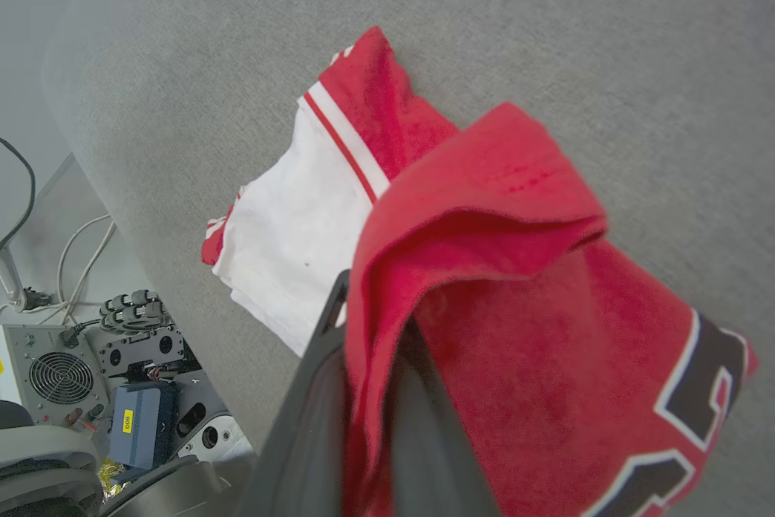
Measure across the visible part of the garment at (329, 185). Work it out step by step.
Physical size ≈ 16.8 cm
Opposite edges: (243, 306), (407, 78)
Size in pixels = √((407 − 243)² + (306 − 78)²) = 281 px
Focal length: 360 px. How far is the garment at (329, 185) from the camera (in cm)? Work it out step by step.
Depth = focal length × physical size ÷ size in pixels = 360 × 16.8 ÷ 281 = 21.5 cm
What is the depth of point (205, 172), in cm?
27.3
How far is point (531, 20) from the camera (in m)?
0.199
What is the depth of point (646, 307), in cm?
14.2
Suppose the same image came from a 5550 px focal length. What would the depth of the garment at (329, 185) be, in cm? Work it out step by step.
Depth = focal length × physical size ÷ size in pixels = 5550 × 16.8 ÷ 281 = 331.8 cm
